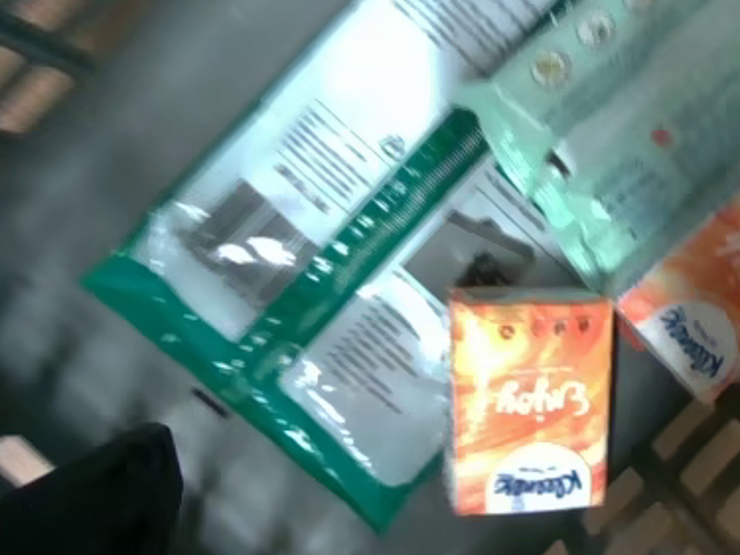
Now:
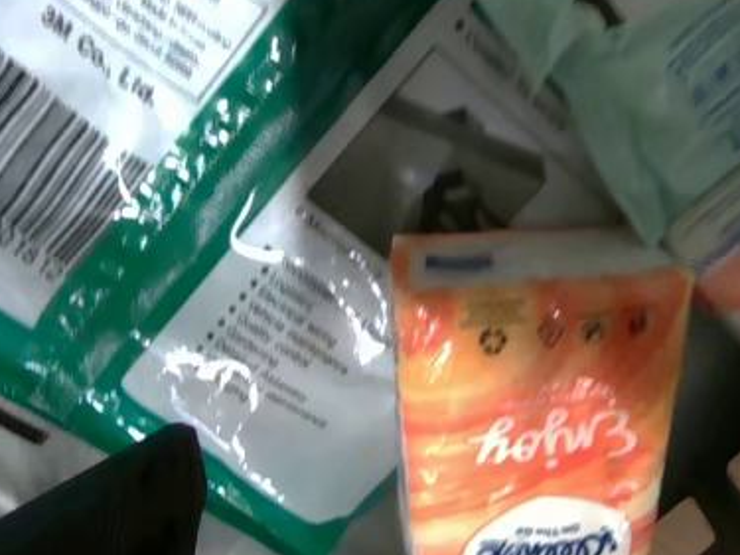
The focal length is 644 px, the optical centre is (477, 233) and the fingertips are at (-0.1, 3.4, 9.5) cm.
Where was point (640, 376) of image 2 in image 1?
[587, 359]
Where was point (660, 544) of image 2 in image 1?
[612, 497]
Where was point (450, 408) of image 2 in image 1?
[482, 373]
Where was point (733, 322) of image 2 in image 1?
[636, 329]
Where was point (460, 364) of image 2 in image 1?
[488, 345]
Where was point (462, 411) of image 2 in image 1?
[488, 376]
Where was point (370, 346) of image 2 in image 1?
[431, 361]
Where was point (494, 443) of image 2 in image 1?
[506, 399]
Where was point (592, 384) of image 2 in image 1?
[561, 362]
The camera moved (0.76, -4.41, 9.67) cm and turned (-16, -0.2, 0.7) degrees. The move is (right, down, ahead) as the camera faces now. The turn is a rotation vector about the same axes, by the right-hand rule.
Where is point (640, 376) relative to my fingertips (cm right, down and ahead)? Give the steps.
Match in image 1: (587, 359)
Lens distortion: small
Corrected for the turn = (587, 359) rotated by (16, 0.2, -0.7) degrees = (588, 176)
Parallax in y = 176 - 376 = -200 px
Pixels from centre = 176 - 233 = -57 px
Depth = (focal length * move down - pixels from centre * move ahead) / parallax = (644 * (-4.41) - (-57) * 9.67) / (-200) = (-2840.04 - (-551.19)) / (-200) = -2288.85 / (-200) = 11.4 cm
Right of the camera = (x - centre x) * depth / focal length = (640 - 477) * 11.4 / 644 = 2.9 cm
Down from the camera = (y - centre y) * depth / focal length = (376 - 233) * 11.4 / 644 = 2.5 cm
From the fingertips = (right, down, depth) - fingertips = (2.9, 2.5, 11.4) - (-0.1, 3.4, 9.5) = (3.0, -0.9, 1.9) cm
Between the fingers? no
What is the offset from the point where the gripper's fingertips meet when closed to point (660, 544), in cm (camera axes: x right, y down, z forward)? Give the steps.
Match in image 1: (612, 497)
Lens distortion: small
Corrected for the turn = (612, 497) rotated by (16, 0.2, -0.7) degrees = (607, 303)
Parallax in y = 303 - 544 = -241 px
Pixels from centre = 303 - 233 = 70 px
Depth = (focal length * move down - pixels from centre * move ahead) / parallax = (644 * (-4.41) - 70 * 9.67) / (-241) = (-2840.04 - 676.9) / (-241) = -3516.94 / (-241) = 14.6 cm
Right of the camera = (x - centre x) * depth / focal length = (660 - 477) * 14.6 / 644 = 4.1 cm
Down from the camera = (y - centre y) * depth / focal length = (544 - 233) * 14.6 / 644 = 7.1 cm
From the fingertips = (right, down, depth) - fingertips = (4.1, 7.1, 14.6) - (-0.1, 3.4, 9.5) = (4.2, 3.7, 5.1) cm
Between the fingers? no
